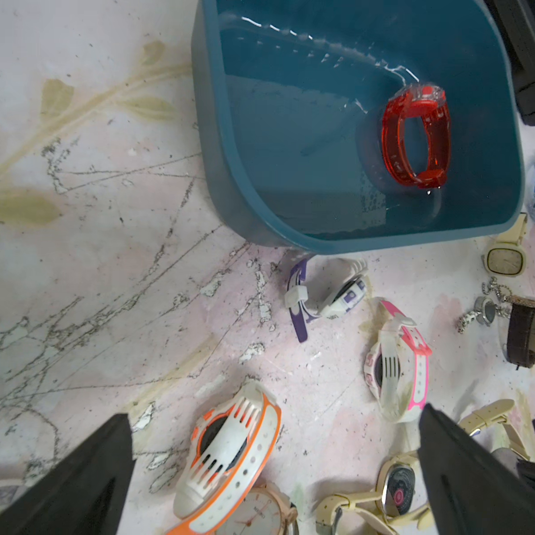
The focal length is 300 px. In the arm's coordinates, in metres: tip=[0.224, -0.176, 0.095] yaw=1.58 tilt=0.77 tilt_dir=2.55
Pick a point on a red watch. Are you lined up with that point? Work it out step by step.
Red watch: at (421, 101)
Spot straight below the gripper: (204, 377)
Gap right in the picture: about 0.154 m
Gap up in the picture: about 0.184 m
Picture right, in the arm's axes = (cos(yaw), sin(yaw)) = (cos(1.58), sin(1.58)) = (-0.009, 1.000)
Picture up, in the arm's axes = (-sin(yaw), cos(yaw)) = (-1.000, -0.009)
Move = gap right * picture right + gap up * picture up = 0.154 * (-0.009, 1.000) + 0.184 * (-1.000, -0.009) = (-0.185, 0.152) m
Target = tip + move = (0.224, -0.176) + (-0.185, 0.152) = (0.039, -0.024) m
Distance to move = sqrt((-0.185)^2 + 0.152^2) = 0.239 m
Lined up (within 0.02 m)? 0.239 >= 0.02, so no
